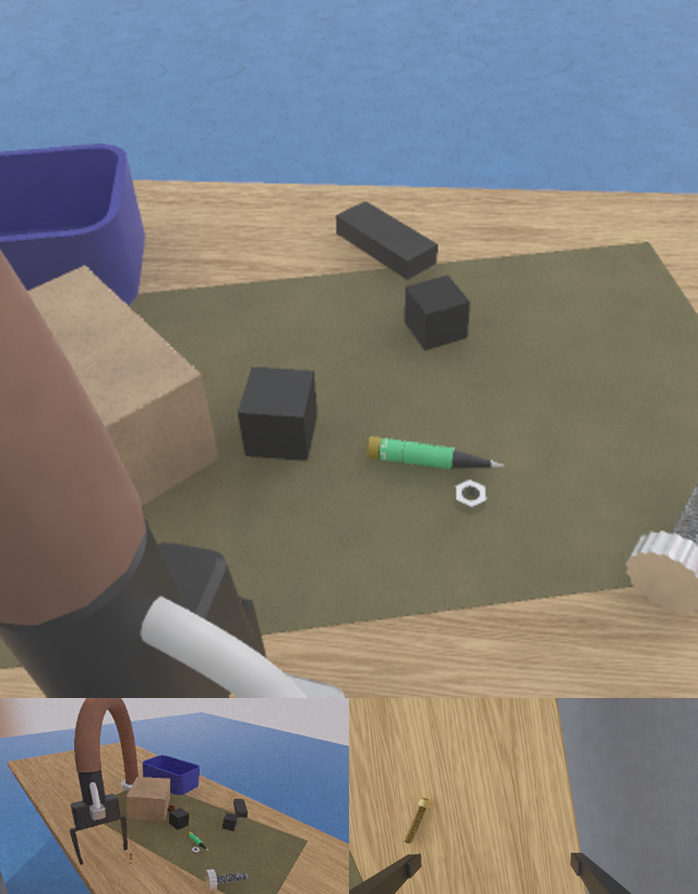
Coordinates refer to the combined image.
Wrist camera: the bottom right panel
From the camera's viewpoint, the farther of pixel (656,698) and pixel (560,728) is pixel (656,698).
Along the depth axis, pixel (629,778) lies beyond the bolt located at (417,818) by 25.5cm.
The distance of pixel (565,724) from the bolt located at (417,818) is about 74.4cm.
Looking at pixel (403,817) and pixel (620,829), the camera sits closer to pixel (403,817).
Pixel (565,724) appears at a camera distance of 80.3cm.
